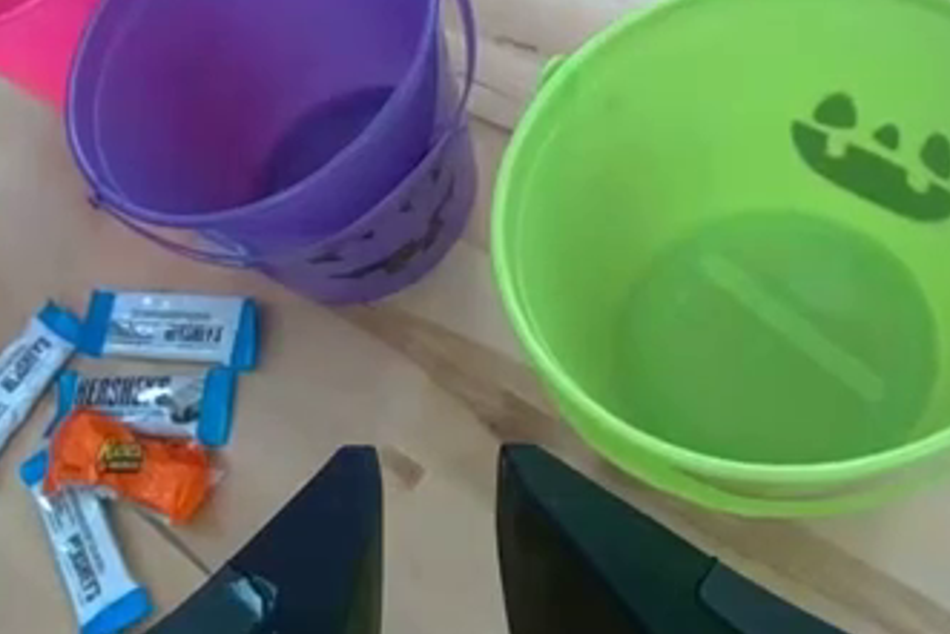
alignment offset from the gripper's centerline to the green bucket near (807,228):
5.8 inches to the right; 1.0 inches down
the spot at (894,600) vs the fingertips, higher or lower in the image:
lower
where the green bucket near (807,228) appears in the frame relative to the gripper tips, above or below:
above
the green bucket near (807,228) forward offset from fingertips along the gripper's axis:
9.3 inches
